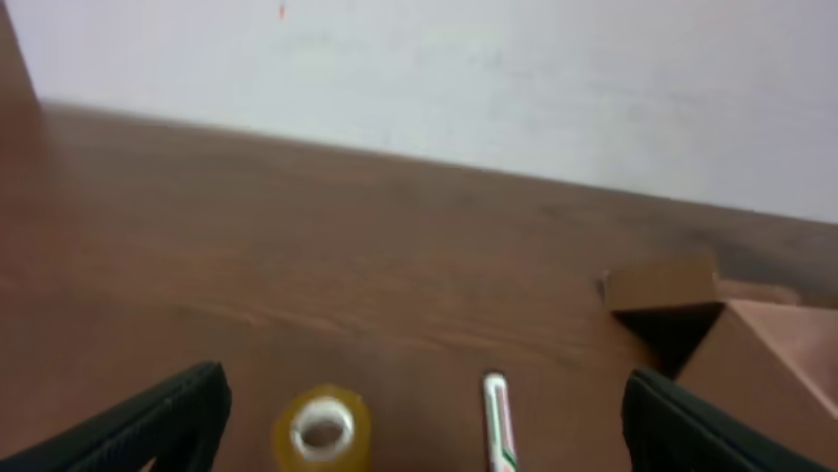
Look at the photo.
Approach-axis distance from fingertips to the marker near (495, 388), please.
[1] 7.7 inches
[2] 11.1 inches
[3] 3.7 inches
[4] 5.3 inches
[4] 5.3 inches

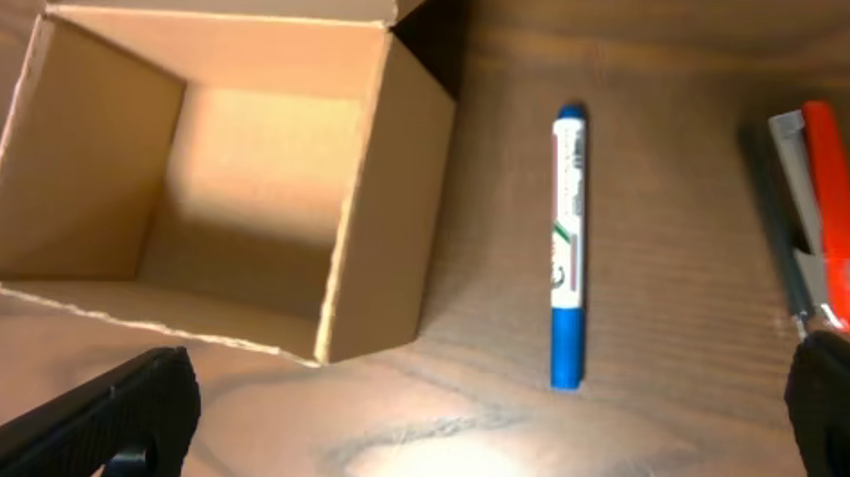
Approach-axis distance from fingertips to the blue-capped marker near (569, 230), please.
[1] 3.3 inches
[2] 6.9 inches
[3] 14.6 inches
[2] 6.9 inches

